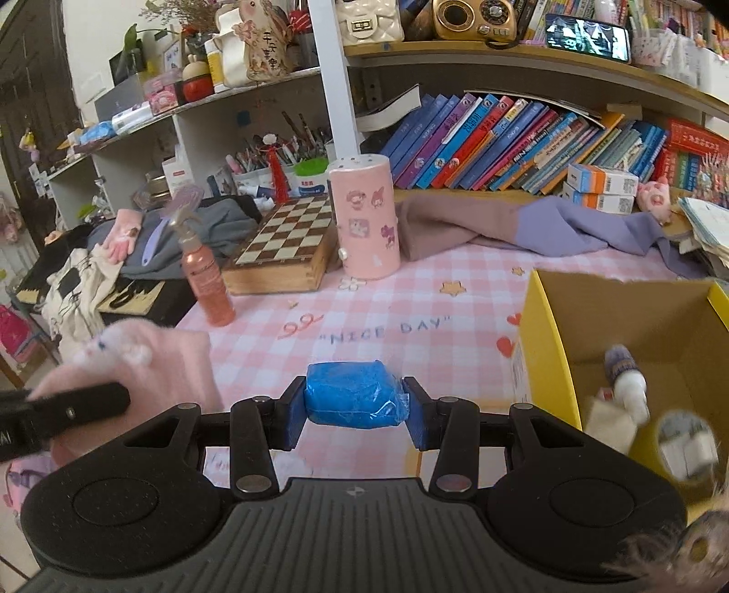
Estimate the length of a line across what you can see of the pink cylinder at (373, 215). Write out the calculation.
Physical size ≈ 7.7 cm
Opposite edges: (336, 221), (395, 213)
Apparent size = √((395 - 336)² + (221 - 213)²) = 60 px
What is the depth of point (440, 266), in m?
0.483
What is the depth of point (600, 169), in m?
0.456
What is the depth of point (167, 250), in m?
0.538
